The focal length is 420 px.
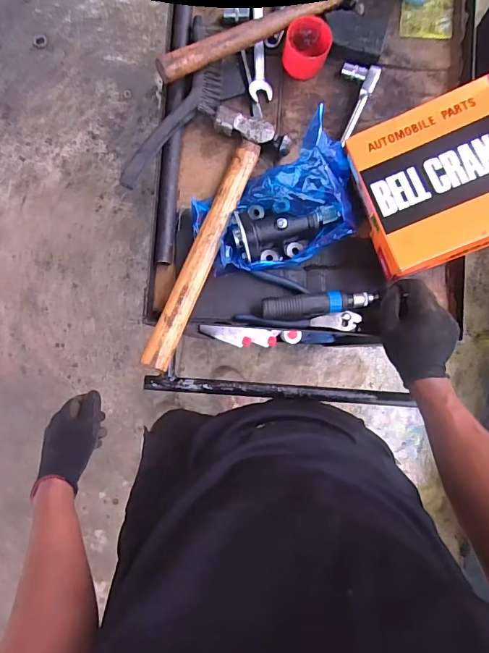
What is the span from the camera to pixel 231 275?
0.626 meters

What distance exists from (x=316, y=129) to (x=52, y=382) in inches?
47.73

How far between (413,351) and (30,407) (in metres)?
1.279

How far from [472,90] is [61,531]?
714 mm

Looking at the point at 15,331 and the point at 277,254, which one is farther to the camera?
the point at 15,331

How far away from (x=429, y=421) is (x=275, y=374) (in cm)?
92.8

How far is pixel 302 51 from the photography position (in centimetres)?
64.1

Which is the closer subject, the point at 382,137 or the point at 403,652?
the point at 403,652

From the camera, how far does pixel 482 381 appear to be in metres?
1.437

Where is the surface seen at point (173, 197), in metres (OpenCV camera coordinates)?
(-0.103, -0.186, 0.616)

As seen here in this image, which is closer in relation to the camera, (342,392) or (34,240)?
(342,392)

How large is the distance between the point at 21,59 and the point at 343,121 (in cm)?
133.2

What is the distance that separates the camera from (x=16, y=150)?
1.423m

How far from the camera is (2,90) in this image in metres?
1.432

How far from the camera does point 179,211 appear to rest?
2.057 ft

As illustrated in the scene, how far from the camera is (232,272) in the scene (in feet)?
2.028

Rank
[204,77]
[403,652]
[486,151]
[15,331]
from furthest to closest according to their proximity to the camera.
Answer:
[15,331] → [204,77] → [486,151] → [403,652]

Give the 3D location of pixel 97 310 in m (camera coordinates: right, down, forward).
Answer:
(-0.495, -0.055, 1.428)

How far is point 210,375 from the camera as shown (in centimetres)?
142.1

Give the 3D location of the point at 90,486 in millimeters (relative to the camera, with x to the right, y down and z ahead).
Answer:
(-510, 529, 1404)

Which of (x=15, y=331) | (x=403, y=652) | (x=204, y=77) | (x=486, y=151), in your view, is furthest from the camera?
(x=15, y=331)

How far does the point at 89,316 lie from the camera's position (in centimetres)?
142.1

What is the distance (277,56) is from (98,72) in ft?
3.456
